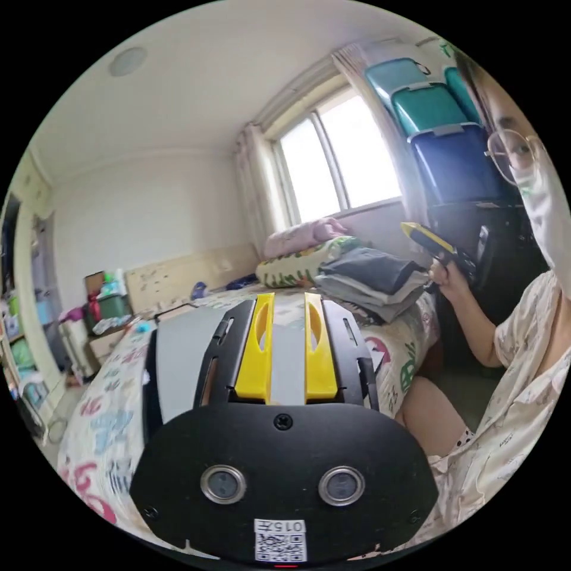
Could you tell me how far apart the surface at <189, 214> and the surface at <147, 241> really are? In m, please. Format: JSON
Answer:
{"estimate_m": 1.54}
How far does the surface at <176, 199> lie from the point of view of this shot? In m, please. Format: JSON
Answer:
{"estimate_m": 4.08}
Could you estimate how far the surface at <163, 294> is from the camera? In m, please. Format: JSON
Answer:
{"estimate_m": 4.00}
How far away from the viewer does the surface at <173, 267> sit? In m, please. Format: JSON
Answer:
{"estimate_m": 4.20}
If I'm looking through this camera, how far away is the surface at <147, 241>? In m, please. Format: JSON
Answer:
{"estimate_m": 3.70}
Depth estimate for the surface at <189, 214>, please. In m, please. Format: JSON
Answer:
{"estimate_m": 4.41}
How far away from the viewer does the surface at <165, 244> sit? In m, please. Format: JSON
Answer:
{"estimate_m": 4.04}
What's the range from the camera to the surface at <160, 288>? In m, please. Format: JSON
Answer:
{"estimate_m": 3.95}
